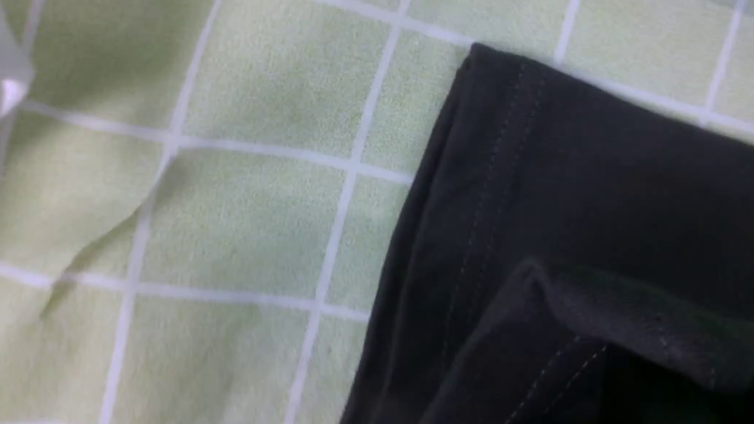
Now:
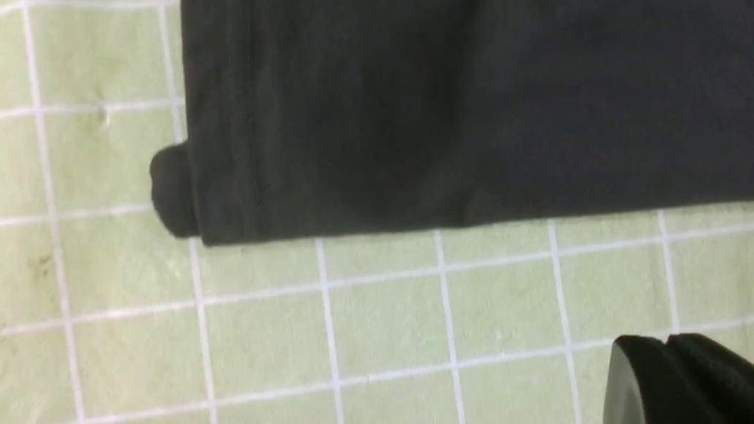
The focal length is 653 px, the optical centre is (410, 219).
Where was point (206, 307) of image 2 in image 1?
out of view
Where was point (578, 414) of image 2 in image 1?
out of view
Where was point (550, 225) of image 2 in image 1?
out of view
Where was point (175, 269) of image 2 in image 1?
out of view
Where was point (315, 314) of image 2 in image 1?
out of view
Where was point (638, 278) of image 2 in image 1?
out of view
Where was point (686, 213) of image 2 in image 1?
out of view
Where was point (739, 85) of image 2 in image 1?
out of view
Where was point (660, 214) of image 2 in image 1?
out of view
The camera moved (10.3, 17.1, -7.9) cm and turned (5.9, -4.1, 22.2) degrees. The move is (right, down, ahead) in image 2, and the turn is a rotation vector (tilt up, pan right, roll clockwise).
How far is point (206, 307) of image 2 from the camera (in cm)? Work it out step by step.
Same point in image 1: out of view, so can't triangulate
Depth ≈ 25.2 cm
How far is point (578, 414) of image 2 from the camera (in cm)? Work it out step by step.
Same point in image 1: out of view, so can't triangulate
Depth ≈ 27.1 cm
